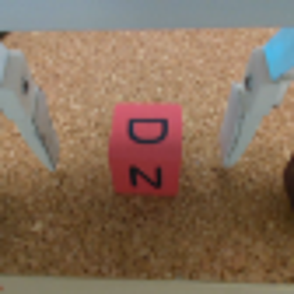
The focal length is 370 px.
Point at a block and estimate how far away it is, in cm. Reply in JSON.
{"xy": [145, 148], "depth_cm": 17.4}
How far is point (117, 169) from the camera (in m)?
0.179
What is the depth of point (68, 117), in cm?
23.1
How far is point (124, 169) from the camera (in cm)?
17.9
